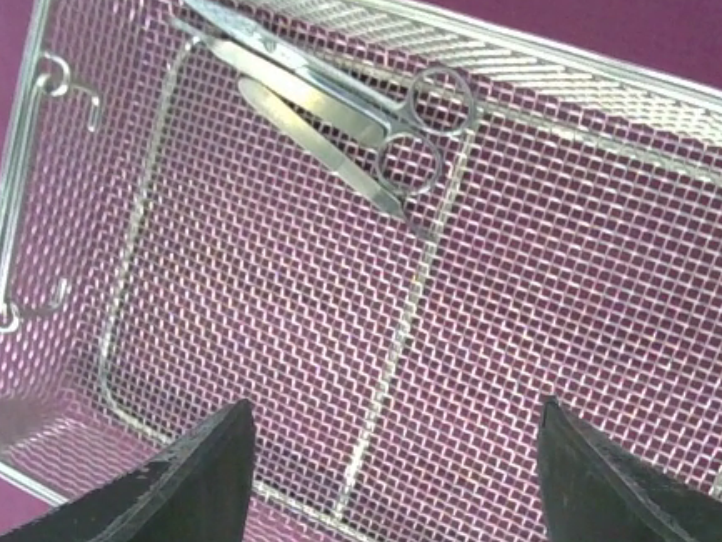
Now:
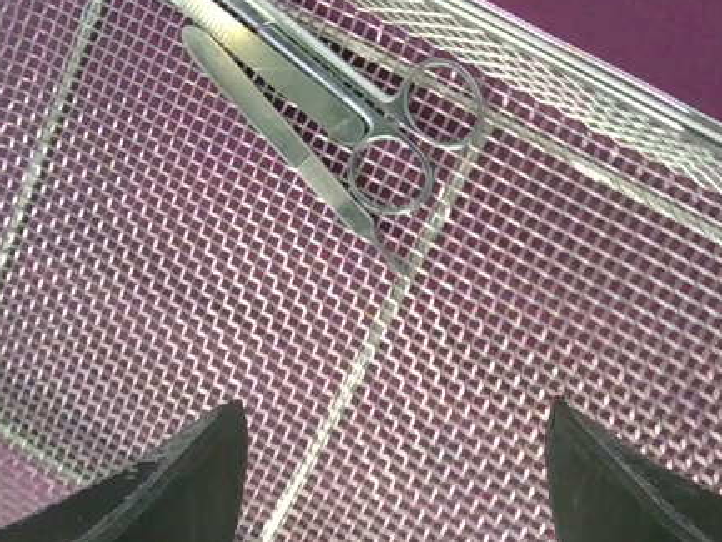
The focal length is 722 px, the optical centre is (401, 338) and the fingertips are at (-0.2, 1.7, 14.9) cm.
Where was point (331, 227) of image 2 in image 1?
[369, 214]
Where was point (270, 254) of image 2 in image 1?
[324, 243]
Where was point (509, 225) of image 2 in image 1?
[508, 188]
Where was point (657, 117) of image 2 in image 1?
[606, 77]
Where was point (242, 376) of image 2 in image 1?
[314, 345]
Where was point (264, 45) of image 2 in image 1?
[300, 82]
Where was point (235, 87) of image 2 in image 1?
[283, 118]
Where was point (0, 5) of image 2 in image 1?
[105, 87]
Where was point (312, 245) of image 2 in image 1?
[356, 231]
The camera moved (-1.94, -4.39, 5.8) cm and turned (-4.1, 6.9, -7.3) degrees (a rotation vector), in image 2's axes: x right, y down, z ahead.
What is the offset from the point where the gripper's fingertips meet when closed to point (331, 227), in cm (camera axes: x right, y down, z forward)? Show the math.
In image 1: (369, 214)
Lens distortion: small
Corrected for the turn = (369, 214) rotated by (4.1, -6.9, 7.3) degrees = (300, 150)
Shift in y = 150 - 227 = -77 px
Pixels from centre = 150 - 338 = -188 px
Depth = (focal length * move down - pixels from centre * move ahead) / shift = (722 * (-4.39) - (-188) * 5.8) / (-77) = (-3169.58 - (-1090.4)) / (-77) = -2079.18 / (-77) = 27.0 cm
Right of the camera = (x - centre x) * depth / focal length = (331 - 401) * 27.0 / 722 = -2.6 cm
Down from the camera = (y - centre y) * depth / focal length = (227 - 338) * 27.0 / 722 = -4.2 cm
Offset = (right, down, depth) - fingertips = (-2.6, -4.2, 27.0) - (-0.2, 1.7, 14.9) = (-2.4, -5.9, 12.1) cm
If I closed now, would that point be between the fingertips? no
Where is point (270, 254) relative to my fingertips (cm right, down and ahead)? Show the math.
In image 1: (324, 243)
Lens distortion: small
Corrected for the turn = (324, 243) rotated by (4.1, -6.9, 7.3) degrees = (250, 173)
Shift in y = 173 - 254 = -81 px
Pixels from centre = 173 - 338 = -165 px
Depth = (focal length * move down - pixels from centre * move ahead) / shift = (722 * (-4.39) - (-165) * 5.8) / (-81) = (-3169.58 - (-957)) / (-81) = -2212.58 / (-81) = 27.3 cm
Right of the camera = (x - centre x) * depth / focal length = (270 - 401) * 27.3 / 722 = -5.0 cm
Down from the camera = (y - centre y) * depth / focal length = (254 - 338) * 27.3 / 722 = -3.2 cm
Offset = (right, down, depth) - fingertips = (-5.0, -3.2, 27.3) - (-0.2, 1.7, 14.9) = (-4.8, -4.9, 12.4) cm
If I closed now, would that point be between the fingertips? no
